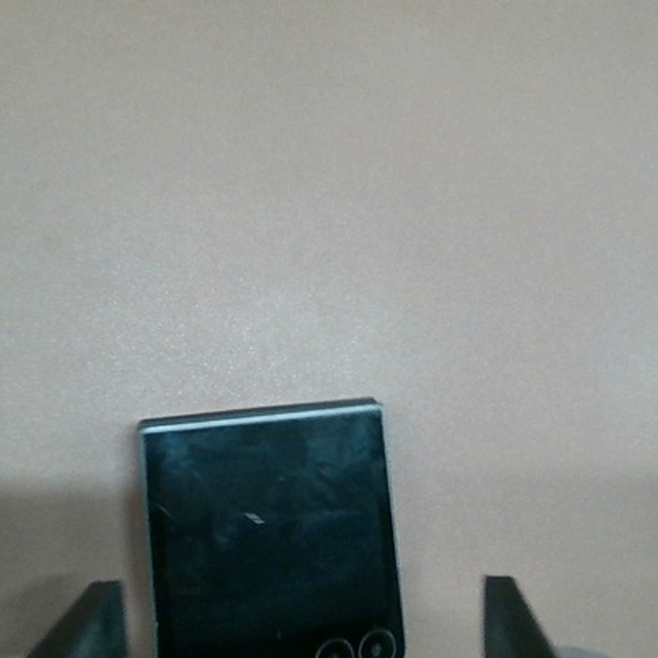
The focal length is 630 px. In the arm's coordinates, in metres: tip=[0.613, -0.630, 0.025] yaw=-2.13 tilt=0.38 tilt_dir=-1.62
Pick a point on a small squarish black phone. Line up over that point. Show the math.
Small squarish black phone: pixel (270, 558)
Where the gripper would land: (291, 577)
Gap right in the image ≈ -0.006 m
Gap up in the image ≈ 0.006 m
Image right, in the arm's axes = (cos(yaw), sin(yaw)) = (cos(-2.13), sin(-2.13)) = (-0.531, -0.848)
Image up, in the arm's axes = (-sin(yaw), cos(yaw)) = (0.848, -0.531)
Move = gap right · image right + gap up · image up = -0.006 · (-0.531, -0.848) + 0.006 · (0.848, -0.531) = (0.008, 0.002) m
Goal = tip + move = (0.613, -0.630) + (0.008, 0.002) = (0.621, -0.628) m
Distance to move = √(0.008² + 0.002²) = 0.008 m
Lined up already (within 0.02 m)? 0.008 < 0.02, so yes
